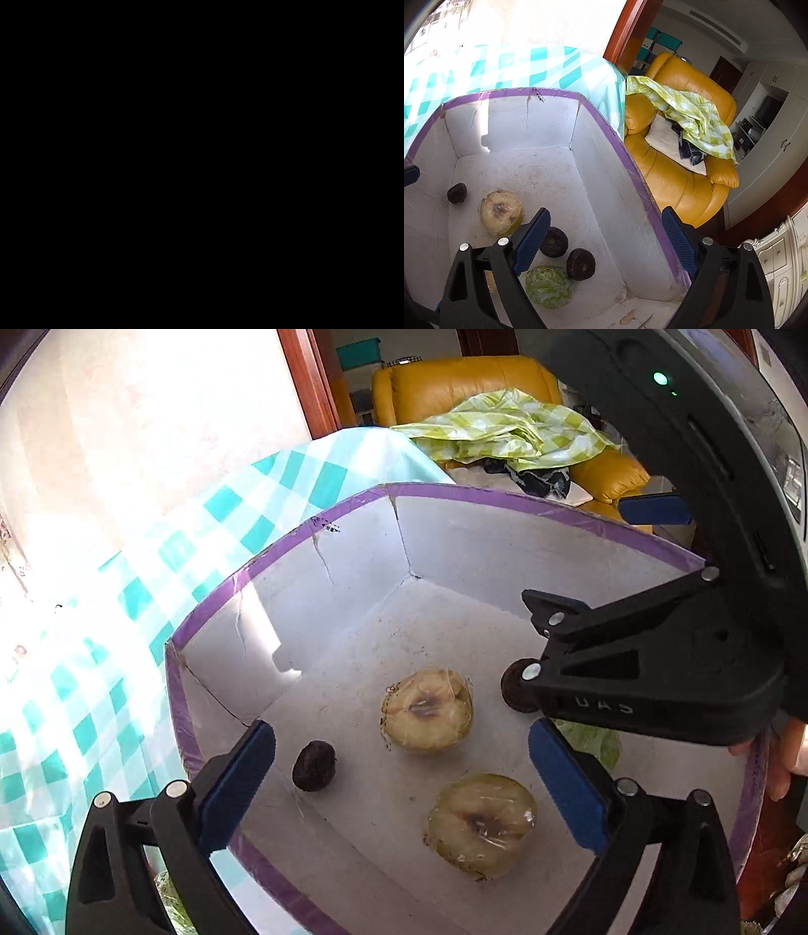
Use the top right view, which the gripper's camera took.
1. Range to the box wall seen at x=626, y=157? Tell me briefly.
About 16.3cm.
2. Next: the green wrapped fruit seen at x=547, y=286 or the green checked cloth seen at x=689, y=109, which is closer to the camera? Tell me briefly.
Should be the green wrapped fruit.
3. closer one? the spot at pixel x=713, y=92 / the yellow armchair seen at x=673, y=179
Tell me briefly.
The yellow armchair seen at x=673, y=179, it seems.
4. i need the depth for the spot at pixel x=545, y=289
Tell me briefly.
11.5cm, roughly.
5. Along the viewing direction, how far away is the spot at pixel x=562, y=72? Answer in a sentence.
It's about 31.8cm away.
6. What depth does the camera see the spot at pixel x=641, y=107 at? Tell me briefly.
About 82.5cm.
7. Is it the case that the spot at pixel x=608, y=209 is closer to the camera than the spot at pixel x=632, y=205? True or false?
False
